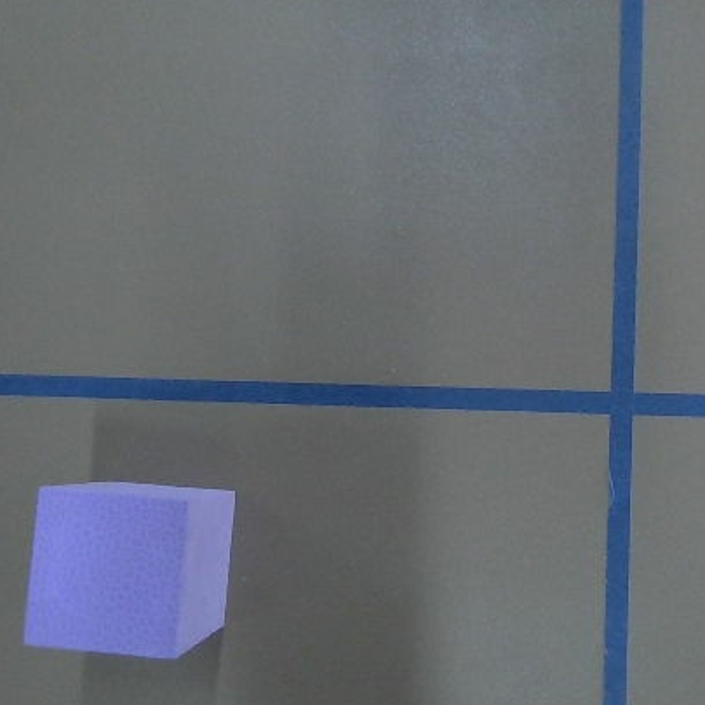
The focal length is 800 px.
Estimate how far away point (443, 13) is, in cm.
37.2
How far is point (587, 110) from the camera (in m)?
0.36
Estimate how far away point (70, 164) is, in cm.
37.9
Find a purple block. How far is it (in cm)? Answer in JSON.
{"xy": [131, 557], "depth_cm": 30.6}
